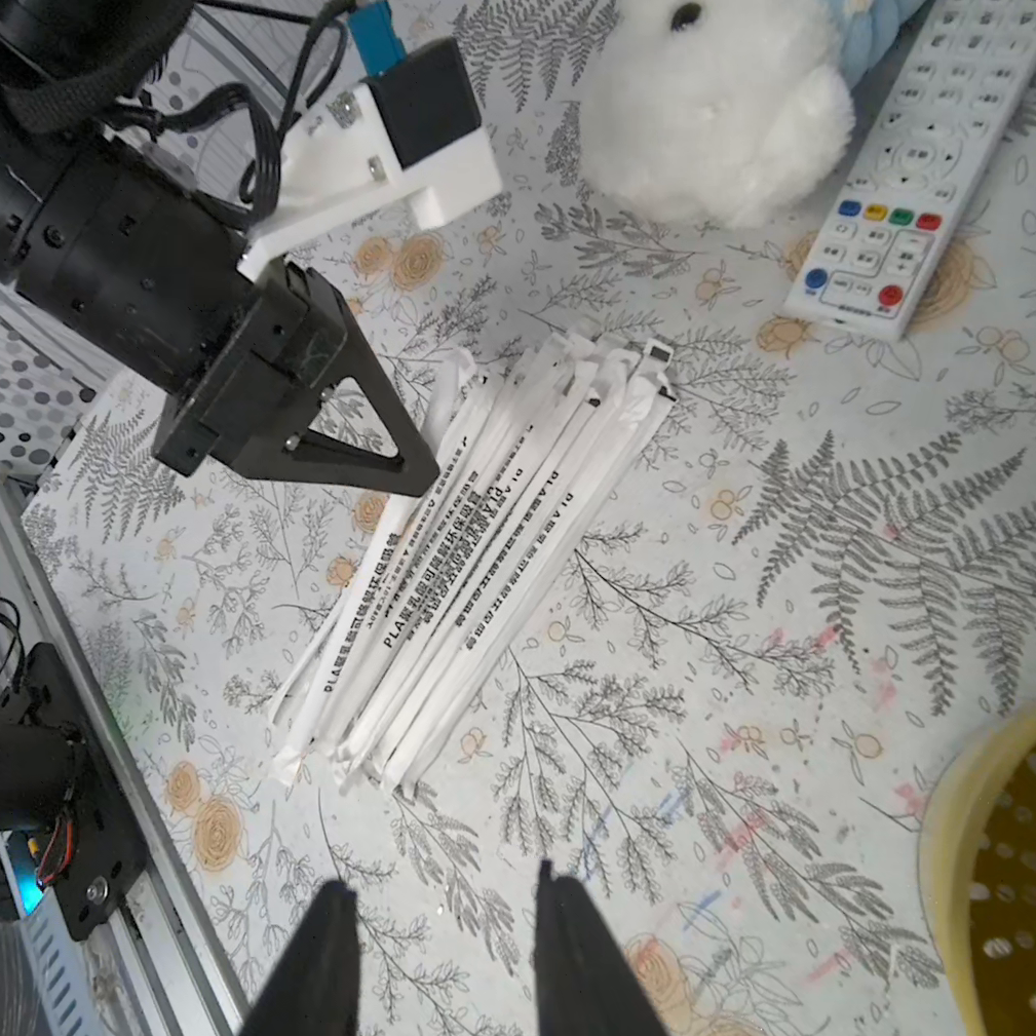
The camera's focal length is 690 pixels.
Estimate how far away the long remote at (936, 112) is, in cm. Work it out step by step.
True size ≈ 4.8 cm
Edges: (891, 90), (996, 142)
Size in pixels = √((996 - 891)² + (142 - 90)²) = 117 px
Depth = focal length · true size / size in pixels = 690 · 4.8 / 117 = 28.3 cm
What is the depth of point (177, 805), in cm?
43.1
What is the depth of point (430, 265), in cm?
44.6
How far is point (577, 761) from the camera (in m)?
0.318
